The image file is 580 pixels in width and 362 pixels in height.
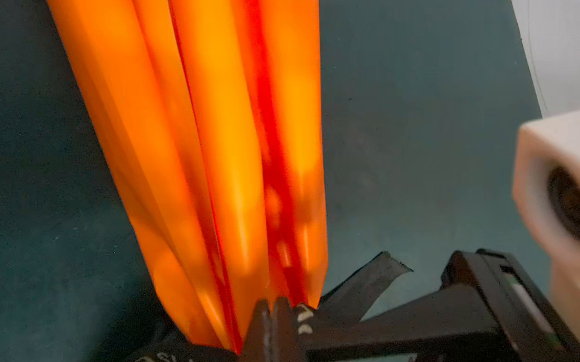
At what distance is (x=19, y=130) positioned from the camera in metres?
0.144

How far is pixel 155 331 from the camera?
17.7 centimetres

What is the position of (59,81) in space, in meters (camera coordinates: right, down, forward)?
(-0.122, -0.049, 0.153)

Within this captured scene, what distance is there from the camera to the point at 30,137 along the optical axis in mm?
146

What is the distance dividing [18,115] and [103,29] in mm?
77

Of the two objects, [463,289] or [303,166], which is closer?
[463,289]

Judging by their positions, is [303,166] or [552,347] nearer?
[552,347]

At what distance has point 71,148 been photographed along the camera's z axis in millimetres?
156

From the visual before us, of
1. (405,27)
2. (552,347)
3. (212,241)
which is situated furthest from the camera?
(405,27)

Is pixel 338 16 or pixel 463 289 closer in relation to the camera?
pixel 463 289

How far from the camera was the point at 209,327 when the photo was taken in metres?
0.144

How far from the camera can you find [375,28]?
297 mm

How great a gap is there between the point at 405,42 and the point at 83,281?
0.333m

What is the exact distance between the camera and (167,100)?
0.414ft

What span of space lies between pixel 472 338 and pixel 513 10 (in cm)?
62.8

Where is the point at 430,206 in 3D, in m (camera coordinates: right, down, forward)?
(0.137, 0.021, 0.321)

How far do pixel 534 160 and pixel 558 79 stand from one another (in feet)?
1.977

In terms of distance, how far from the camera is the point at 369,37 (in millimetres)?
291

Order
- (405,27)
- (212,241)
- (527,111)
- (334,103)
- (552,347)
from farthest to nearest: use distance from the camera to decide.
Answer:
(527,111) → (405,27) → (334,103) → (212,241) → (552,347)

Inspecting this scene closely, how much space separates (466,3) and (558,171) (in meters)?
0.430

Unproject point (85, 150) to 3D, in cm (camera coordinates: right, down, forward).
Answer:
(-10.9, -1.5, 15.9)

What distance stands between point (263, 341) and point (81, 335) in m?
0.128

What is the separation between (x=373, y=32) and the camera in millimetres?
295
